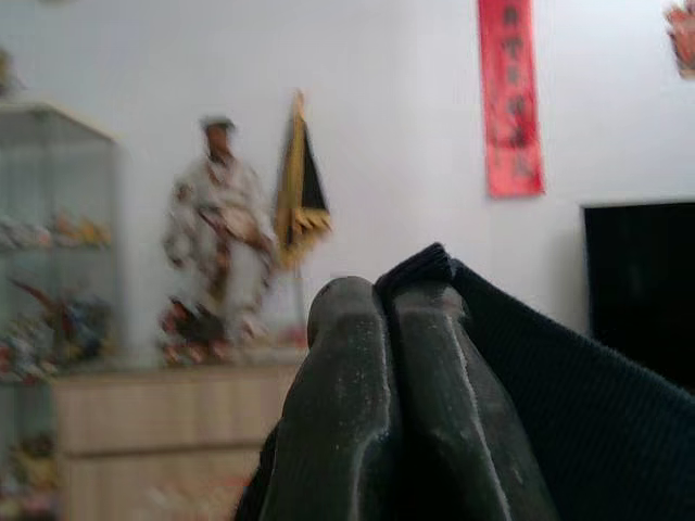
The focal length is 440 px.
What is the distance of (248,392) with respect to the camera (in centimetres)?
94.2

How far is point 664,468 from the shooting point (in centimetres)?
6.8

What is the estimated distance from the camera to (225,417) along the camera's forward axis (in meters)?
0.94

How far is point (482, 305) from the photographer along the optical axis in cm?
9.4

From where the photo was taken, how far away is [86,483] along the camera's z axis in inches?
36.71

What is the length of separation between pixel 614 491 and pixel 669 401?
0.055 ft

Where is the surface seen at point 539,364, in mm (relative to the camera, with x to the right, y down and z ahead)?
(35, 20, 81)

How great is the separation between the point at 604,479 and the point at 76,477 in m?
1.15

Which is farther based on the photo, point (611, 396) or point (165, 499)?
point (165, 499)

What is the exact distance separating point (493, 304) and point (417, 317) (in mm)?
26

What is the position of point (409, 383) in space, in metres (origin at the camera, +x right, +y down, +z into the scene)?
(0.008, 0.018, 0.063)

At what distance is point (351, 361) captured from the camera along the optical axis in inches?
2.41

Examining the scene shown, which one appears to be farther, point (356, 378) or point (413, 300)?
point (413, 300)

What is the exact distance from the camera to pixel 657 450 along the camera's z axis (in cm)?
6.8

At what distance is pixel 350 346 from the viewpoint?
0.211ft

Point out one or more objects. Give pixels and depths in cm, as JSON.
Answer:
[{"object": "black fabric", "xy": [543, 380], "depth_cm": 7.9}]

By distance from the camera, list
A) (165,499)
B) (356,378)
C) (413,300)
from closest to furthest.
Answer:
(356,378)
(413,300)
(165,499)

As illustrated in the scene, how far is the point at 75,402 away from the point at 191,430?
0.25 metres
